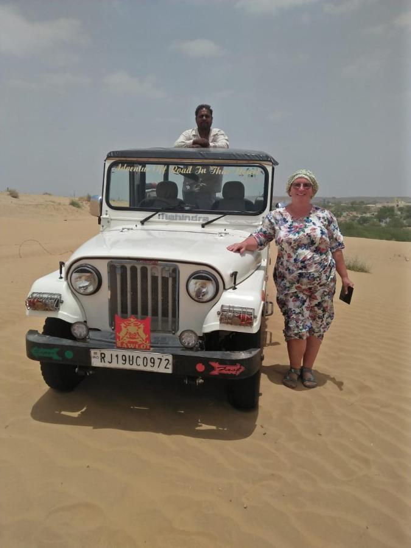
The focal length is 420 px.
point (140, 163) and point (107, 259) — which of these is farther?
point (140, 163)

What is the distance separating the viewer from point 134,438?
10.1 ft

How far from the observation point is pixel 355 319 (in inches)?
260

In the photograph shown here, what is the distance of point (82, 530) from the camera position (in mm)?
2266

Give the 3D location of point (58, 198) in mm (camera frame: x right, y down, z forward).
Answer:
(-12984, -6654, 37406)

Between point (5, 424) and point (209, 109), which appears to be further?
point (209, 109)

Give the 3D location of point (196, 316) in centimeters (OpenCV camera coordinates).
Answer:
(-6, 32, 313)

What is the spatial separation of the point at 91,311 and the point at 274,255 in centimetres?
1098

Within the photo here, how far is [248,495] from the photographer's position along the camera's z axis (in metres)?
2.57

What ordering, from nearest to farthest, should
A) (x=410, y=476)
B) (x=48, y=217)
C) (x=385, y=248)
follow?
(x=410, y=476) < (x=385, y=248) < (x=48, y=217)

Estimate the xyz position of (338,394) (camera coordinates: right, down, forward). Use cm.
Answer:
(124, 113, 396)

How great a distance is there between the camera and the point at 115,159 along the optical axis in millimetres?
4488

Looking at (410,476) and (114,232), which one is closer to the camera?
(410,476)

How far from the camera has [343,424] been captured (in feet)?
11.3

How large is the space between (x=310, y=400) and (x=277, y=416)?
45cm

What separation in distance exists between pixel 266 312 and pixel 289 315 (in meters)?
1.01

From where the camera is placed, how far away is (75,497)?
2.49 meters

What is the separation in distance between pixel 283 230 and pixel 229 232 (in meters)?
0.74

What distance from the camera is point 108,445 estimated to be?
2992 mm

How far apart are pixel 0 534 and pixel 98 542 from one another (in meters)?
0.53

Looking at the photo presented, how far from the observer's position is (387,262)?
14.2m

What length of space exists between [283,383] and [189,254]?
5.61 feet

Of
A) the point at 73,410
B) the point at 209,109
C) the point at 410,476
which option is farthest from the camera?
the point at 209,109
